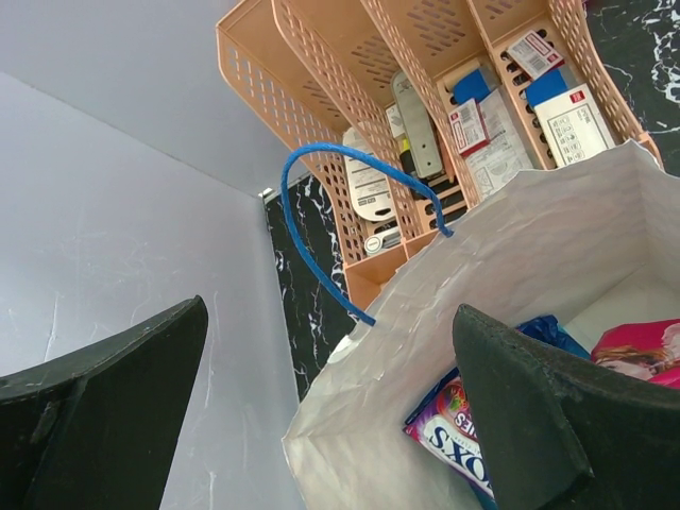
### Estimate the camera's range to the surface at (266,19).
Maybe 46.7 centimeters.

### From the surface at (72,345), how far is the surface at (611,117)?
Estimated: 58.6 centimeters.

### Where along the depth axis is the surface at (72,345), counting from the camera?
It's about 41.1 centimeters away.

